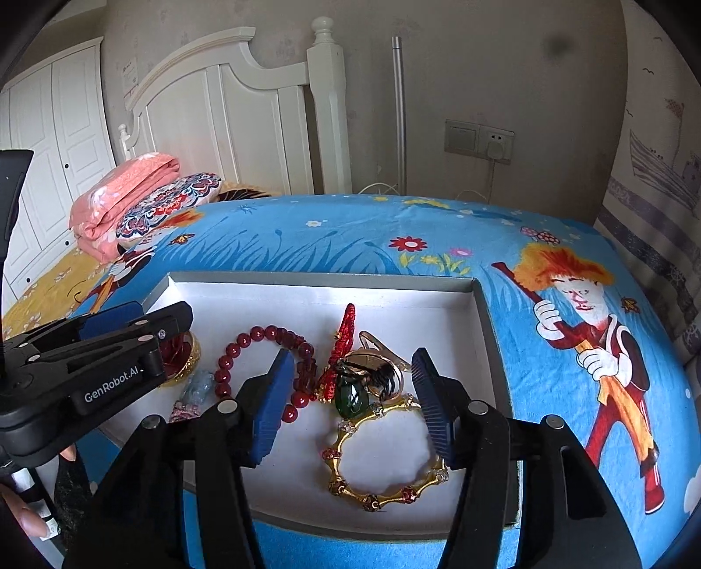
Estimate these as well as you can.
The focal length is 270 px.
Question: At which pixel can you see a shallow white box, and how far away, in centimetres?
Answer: (x=281, y=293), 22.1 cm

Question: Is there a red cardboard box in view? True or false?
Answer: False.

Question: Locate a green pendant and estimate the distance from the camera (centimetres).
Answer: (x=351, y=396), 13.6 cm

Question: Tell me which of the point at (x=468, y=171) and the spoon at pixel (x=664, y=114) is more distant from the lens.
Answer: Not in frame.

